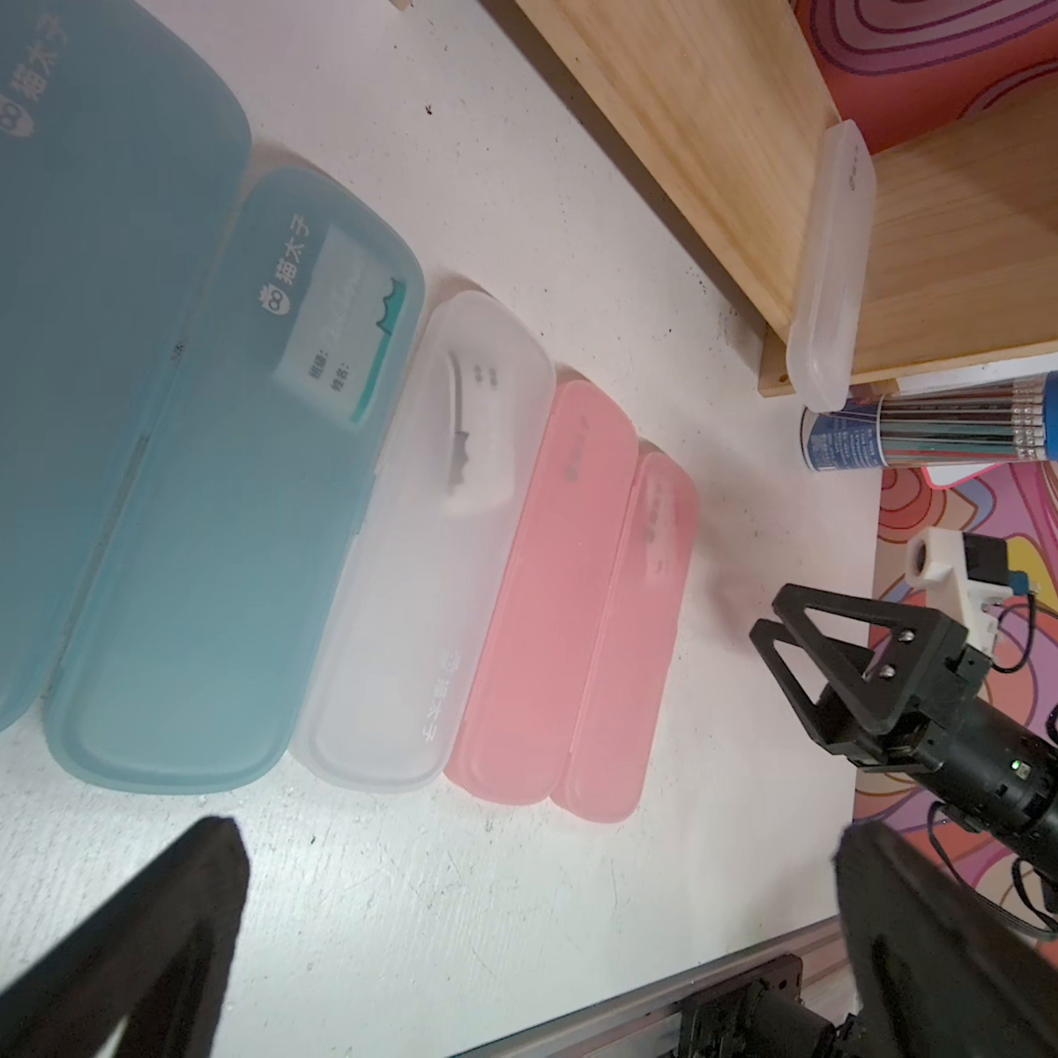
how long is the pink case at <549, 607>
21.6cm.
How far into the scene is the pink case at <549, 607>, counting from the camera?
32.2cm.
